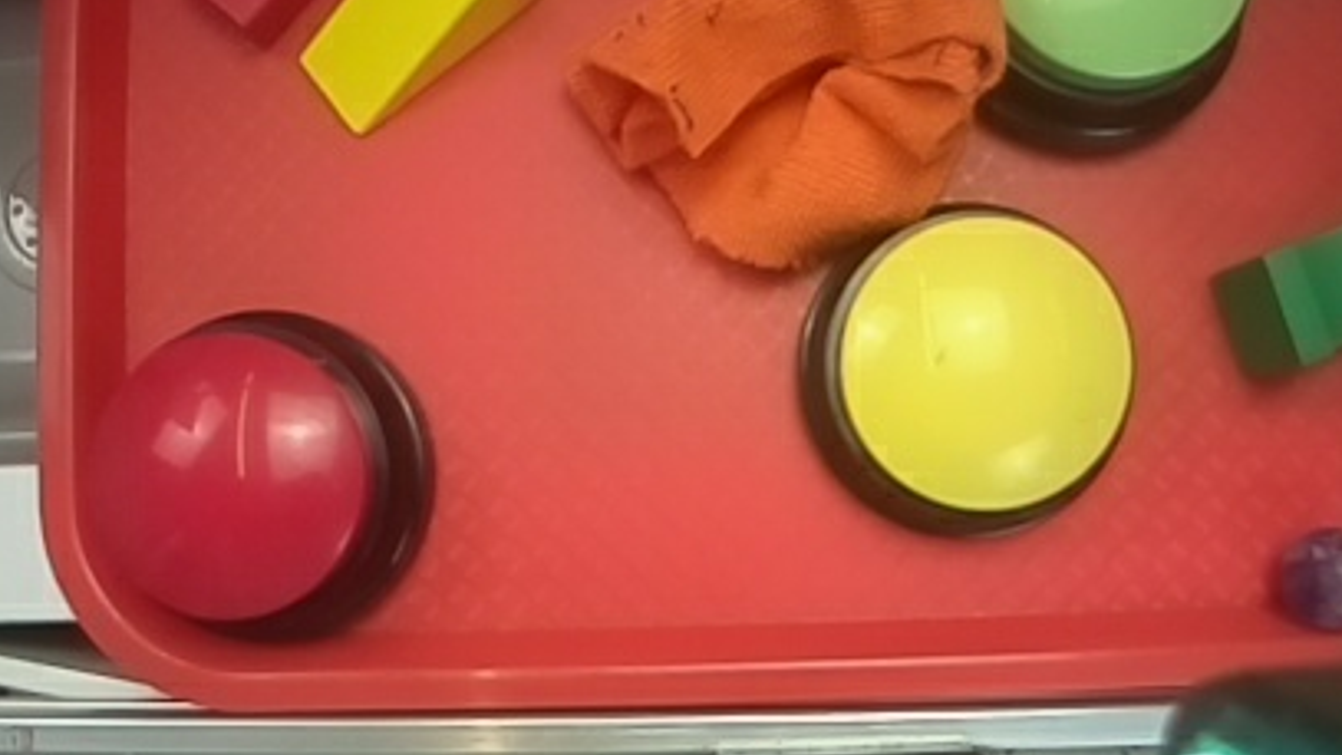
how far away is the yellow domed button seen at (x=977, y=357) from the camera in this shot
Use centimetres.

25.9 centimetres

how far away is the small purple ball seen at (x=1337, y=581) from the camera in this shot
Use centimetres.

27.2 centimetres

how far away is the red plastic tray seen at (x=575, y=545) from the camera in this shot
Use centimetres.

28.8 centimetres

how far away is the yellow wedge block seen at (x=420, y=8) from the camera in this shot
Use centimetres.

28.1 centimetres

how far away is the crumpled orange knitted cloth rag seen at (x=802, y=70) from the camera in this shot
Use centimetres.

28.2 centimetres

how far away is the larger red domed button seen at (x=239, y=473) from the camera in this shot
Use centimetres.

26.0 centimetres

